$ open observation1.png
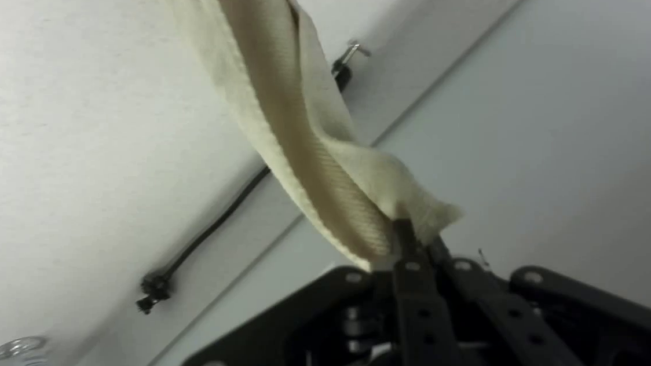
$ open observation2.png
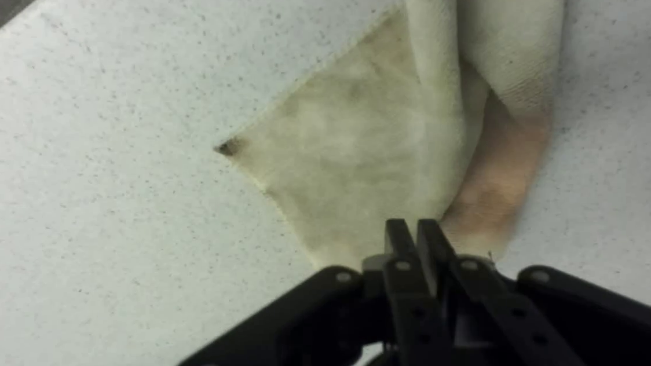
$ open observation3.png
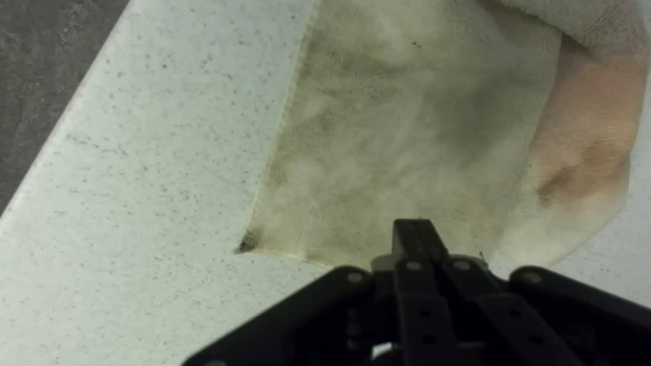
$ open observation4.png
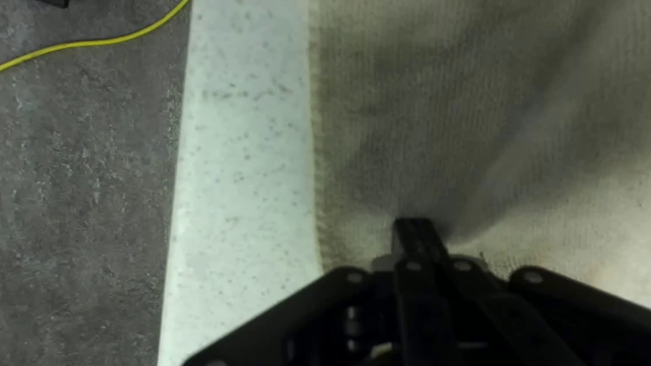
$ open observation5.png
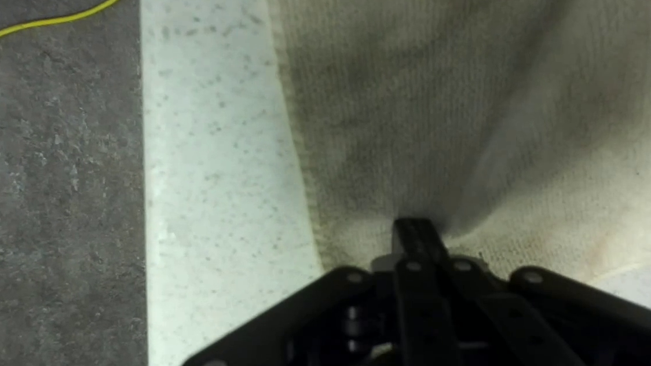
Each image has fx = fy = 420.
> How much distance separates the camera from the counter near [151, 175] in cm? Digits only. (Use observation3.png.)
22.3
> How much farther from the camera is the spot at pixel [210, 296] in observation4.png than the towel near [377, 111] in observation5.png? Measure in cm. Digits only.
2.9
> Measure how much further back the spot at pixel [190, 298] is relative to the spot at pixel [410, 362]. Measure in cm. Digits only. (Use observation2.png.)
25.9
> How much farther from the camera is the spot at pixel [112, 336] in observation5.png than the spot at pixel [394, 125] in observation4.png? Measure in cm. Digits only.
122.7
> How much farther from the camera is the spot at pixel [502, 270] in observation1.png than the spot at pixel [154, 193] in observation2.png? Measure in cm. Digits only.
22.5
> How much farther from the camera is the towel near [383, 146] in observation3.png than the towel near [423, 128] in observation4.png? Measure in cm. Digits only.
8.0
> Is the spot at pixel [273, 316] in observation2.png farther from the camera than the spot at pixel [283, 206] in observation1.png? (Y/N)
N
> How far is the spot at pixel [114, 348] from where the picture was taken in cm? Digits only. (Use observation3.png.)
29.0
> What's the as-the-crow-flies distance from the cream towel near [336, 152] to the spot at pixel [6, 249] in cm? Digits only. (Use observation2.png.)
25.5
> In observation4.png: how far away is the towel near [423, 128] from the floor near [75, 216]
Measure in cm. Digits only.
123.0
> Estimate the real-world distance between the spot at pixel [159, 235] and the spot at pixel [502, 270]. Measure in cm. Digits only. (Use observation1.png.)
49.5
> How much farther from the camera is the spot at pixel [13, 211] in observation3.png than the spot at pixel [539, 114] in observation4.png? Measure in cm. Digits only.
7.6
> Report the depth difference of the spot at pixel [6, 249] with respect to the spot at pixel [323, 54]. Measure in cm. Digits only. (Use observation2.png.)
8.7
